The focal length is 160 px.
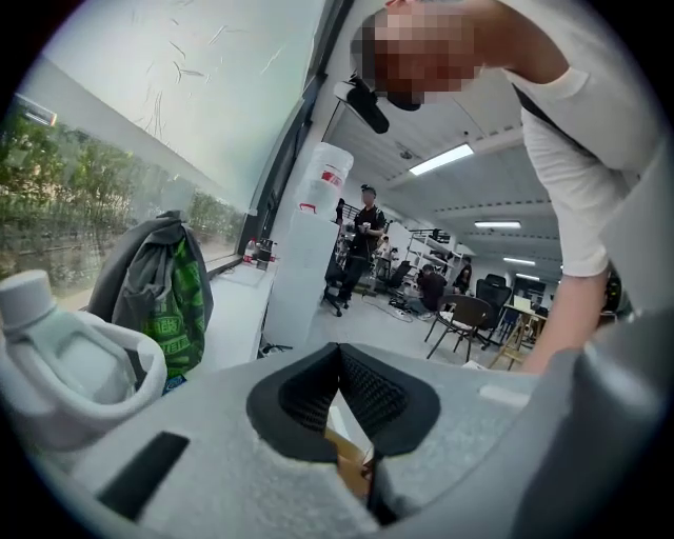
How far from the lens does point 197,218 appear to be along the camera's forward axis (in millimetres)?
559

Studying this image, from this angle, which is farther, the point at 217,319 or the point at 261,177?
the point at 261,177

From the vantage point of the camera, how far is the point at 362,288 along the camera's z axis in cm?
399.2

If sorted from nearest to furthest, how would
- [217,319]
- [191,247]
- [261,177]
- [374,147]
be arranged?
[191,247]
[217,319]
[261,177]
[374,147]

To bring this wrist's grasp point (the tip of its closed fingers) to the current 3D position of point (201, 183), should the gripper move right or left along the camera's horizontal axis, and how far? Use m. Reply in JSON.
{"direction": "left", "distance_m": 0.523}

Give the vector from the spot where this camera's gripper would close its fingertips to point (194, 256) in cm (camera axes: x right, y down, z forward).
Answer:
(-27.7, -7.4, 12.9)

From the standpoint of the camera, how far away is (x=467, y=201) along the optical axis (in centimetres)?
336.9

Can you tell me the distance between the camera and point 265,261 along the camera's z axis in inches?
47.18

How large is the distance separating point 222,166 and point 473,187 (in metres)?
4.456

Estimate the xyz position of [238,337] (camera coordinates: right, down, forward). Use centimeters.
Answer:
(-27.6, 19.6, 38.1)

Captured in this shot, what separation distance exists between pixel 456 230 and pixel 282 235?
6201 mm

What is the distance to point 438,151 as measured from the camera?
7.292 ft

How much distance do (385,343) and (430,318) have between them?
1987mm

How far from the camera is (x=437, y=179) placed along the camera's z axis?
3090 millimetres

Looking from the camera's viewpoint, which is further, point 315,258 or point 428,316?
point 428,316

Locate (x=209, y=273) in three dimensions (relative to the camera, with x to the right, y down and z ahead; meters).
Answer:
(-0.607, 0.027, 0.632)

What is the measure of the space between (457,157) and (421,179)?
170.1cm

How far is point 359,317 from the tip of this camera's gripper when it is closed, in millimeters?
2104

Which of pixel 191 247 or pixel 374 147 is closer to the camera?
pixel 191 247

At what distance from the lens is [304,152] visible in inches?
85.80

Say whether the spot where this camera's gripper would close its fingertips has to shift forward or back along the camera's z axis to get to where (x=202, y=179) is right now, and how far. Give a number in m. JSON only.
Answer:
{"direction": "forward", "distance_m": 0.340}

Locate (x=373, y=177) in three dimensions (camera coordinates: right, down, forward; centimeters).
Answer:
(102.6, -257.1, 411.2)

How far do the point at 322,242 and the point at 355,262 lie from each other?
1.137 m

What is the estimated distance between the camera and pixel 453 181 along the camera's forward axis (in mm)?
2901

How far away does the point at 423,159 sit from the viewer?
8.653 feet

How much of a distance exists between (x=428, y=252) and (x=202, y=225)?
5.776 m

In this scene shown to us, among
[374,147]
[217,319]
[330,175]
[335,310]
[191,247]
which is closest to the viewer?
[191,247]
